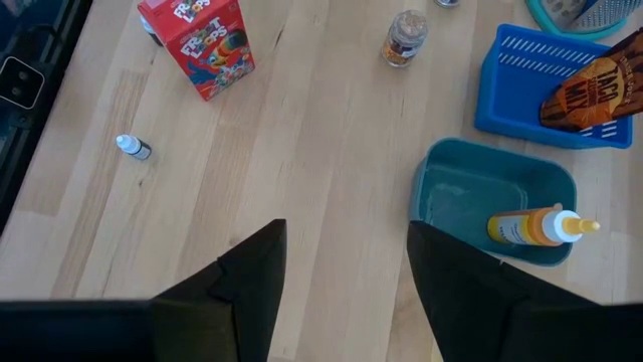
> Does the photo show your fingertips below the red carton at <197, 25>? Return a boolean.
True.
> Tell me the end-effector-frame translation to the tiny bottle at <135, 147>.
Using the gripper's own axes, the move from the fingertips to the tiny bottle at <135, 147> is 20.2 centimeters left, 3.1 centimeters down and 23.0 centimeters forward.
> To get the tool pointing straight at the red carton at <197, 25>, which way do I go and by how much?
The move is 11.3 centimeters left and 8.0 centimeters up.
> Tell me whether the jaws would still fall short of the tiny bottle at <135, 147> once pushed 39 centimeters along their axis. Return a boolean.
false
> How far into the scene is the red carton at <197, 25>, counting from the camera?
Its depth is about 26.9 centimeters.
